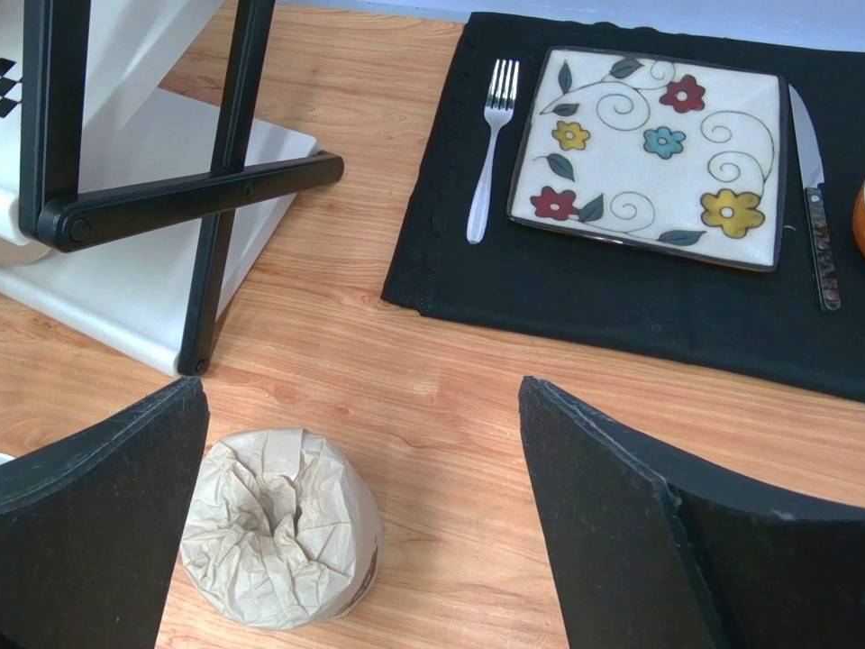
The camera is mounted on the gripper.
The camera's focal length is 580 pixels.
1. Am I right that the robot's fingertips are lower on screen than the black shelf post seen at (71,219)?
Yep
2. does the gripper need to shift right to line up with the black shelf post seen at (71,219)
Nope
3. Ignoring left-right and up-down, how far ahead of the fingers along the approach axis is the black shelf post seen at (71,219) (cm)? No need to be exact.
Approx. 13 cm
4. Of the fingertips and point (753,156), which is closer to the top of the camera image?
Point (753,156)
